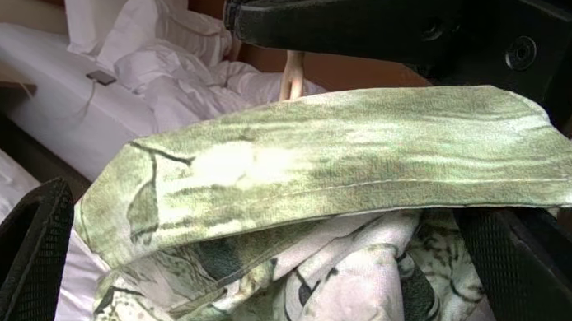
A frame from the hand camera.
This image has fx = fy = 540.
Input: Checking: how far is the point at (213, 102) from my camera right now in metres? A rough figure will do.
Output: 1.8 m
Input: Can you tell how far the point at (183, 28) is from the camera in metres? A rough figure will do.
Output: 2.2 m
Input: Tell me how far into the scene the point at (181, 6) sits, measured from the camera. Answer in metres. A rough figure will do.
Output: 2.4 m
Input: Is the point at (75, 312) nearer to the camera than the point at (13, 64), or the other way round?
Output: The point at (75, 312)
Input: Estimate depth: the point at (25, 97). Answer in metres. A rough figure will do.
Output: 1.8 m
